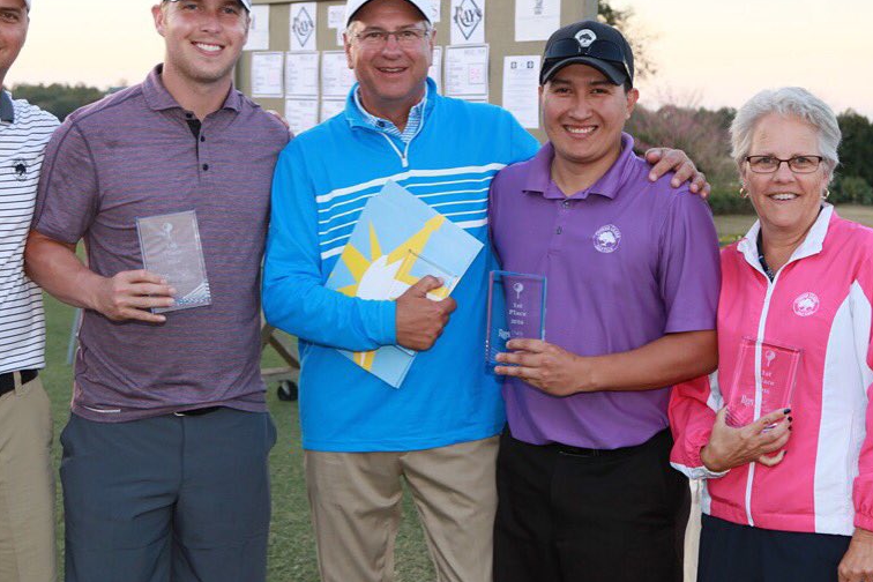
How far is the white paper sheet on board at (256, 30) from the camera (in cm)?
874.2
